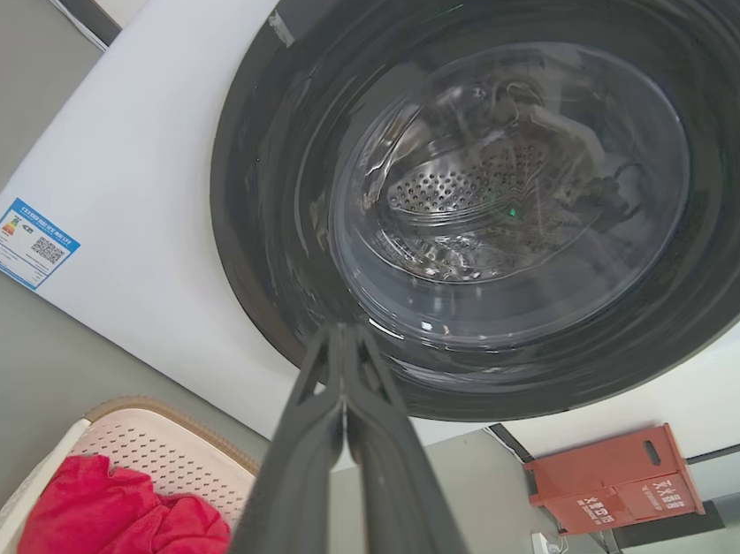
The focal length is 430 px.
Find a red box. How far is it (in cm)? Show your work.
Location: (615, 483)
Opposite edges: (541, 506), (686, 468)
Span in pixels = sqrt((686 - 541)**2 + (506 - 468)**2) = 150 px
Actual span ~ 40.1 cm
Depth = focal length * actual span / span in pixels = 430 * 40.1 / 150 = 115.0 cm
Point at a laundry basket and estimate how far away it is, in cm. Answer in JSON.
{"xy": [132, 430], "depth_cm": 43.5}
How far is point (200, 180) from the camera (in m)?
0.372
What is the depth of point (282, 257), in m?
0.395
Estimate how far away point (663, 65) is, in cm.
28.4
